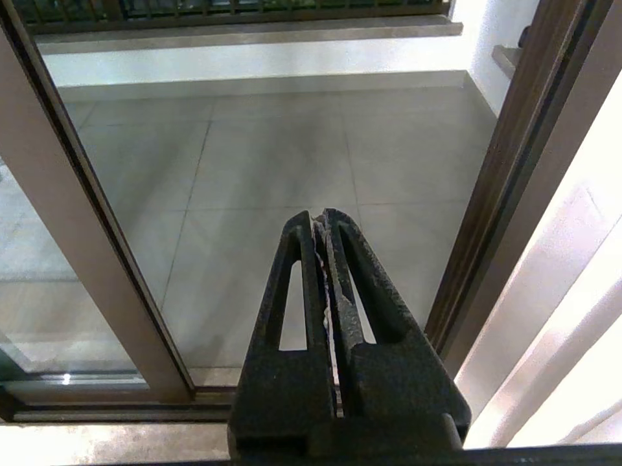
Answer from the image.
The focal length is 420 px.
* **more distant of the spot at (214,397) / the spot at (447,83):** The spot at (447,83)
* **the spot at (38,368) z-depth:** 960 millimetres
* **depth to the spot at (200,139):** 1752 millimetres
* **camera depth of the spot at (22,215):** 585 millimetres
